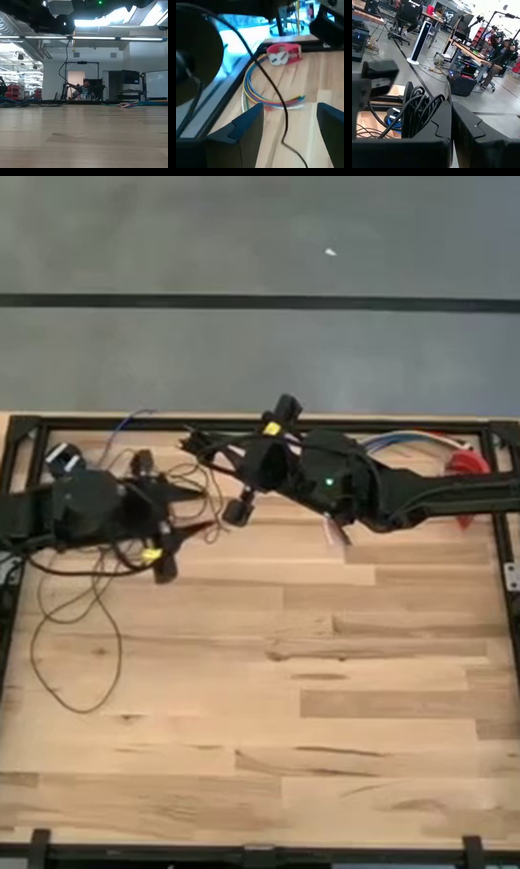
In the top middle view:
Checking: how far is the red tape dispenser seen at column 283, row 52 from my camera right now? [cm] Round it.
It's roughly 56 centimeters from the lens.
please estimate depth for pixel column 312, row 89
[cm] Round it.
I'd say 44 centimeters.
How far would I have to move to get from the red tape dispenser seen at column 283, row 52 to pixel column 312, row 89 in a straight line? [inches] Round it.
The distance is about 8 inches.
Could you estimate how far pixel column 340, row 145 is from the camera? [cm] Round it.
About 7 centimeters.
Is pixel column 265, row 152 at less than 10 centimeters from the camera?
nope
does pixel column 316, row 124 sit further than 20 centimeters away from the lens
yep
